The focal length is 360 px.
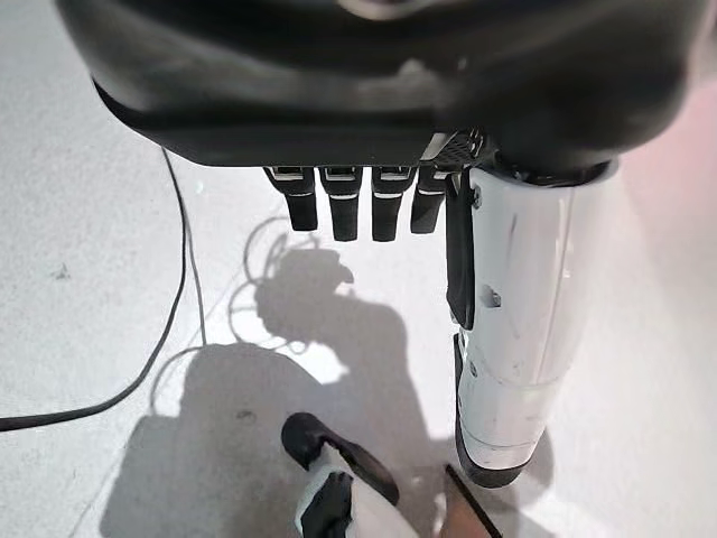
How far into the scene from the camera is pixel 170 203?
1.632ft

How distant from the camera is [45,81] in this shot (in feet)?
1.64

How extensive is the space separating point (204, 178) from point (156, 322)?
203 mm

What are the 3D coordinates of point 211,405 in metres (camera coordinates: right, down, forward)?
(-0.200, 0.180, 0.463)

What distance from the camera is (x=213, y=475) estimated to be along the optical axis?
0.45 metres

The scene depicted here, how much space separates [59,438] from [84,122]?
409mm

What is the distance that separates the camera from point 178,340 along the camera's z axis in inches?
18.50

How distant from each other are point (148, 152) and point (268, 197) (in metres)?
0.17

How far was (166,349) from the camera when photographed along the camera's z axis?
1.528ft

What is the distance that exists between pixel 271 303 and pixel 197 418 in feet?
0.55

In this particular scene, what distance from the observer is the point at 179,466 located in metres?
0.45

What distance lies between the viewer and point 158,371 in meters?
0.46

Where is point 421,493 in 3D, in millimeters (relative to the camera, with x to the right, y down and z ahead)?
(71, 309, 489)

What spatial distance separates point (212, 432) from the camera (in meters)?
0.46

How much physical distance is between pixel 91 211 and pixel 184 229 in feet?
0.39

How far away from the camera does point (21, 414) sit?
42.9 cm

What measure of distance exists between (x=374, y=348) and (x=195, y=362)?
0.768ft

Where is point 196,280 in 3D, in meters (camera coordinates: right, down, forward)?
(-0.229, 0.023, 0.486)
